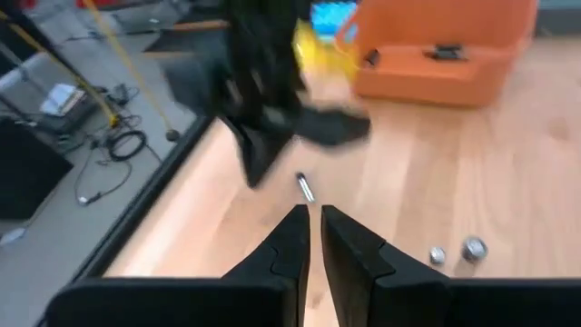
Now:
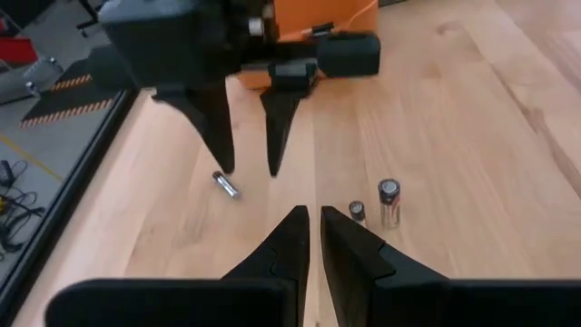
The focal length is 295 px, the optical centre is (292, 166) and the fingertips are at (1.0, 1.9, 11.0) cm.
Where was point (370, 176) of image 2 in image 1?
[456, 226]
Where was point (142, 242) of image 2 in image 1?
[232, 215]
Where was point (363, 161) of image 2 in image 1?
[452, 207]
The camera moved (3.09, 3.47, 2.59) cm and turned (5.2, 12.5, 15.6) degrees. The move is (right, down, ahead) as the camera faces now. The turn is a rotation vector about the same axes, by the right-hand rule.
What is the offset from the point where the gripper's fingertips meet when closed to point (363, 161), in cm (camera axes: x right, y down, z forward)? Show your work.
Match in image 1: (452, 207)
Lens distortion: small
Without the rotation = (452, 207) rotated by (-5.2, -12.5, -15.6) degrees = (386, 196)
Disparity in y = 196 - 161 = 35 px
Pixels from centre = 196 - 166 = 30 px
Depth = (focal length × move down - pixels from centre × move ahead) / disparity = (295 × 3.47 - 30 × 2.59) / 35 = (1023.65 - 77.7) / 35 = 945.95 / 35 = 27.0 cm
Right of the camera = (x - centre x) × depth / focal length = (363 - 292) × 27.0 / 295 = 6.5 cm
Down from the camera = (y - centre y) × depth / focal length = (161 - 166) × 27.0 / 295 = -0.5 cm
Offset = (right, down, depth) - fingertips = (6.5, -0.5, 27.0) - (1.0, 1.9, 11.0) = (5.5, -2.4, 16.0) cm
Would the fingertips close on that exact spot? no
